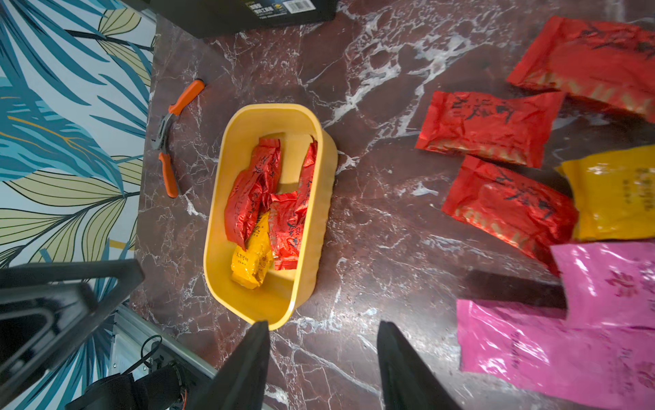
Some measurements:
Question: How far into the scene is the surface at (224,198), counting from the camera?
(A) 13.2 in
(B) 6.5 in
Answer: A

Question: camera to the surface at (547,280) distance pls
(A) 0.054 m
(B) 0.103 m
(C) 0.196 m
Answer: C

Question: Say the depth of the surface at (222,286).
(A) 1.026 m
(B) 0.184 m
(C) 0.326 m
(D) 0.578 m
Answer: C

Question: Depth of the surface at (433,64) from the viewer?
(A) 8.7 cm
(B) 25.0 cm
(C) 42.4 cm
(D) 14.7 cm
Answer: B

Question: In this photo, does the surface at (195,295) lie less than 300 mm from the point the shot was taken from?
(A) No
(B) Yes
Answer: A

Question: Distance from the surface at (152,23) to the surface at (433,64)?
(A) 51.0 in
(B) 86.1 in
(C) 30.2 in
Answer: C

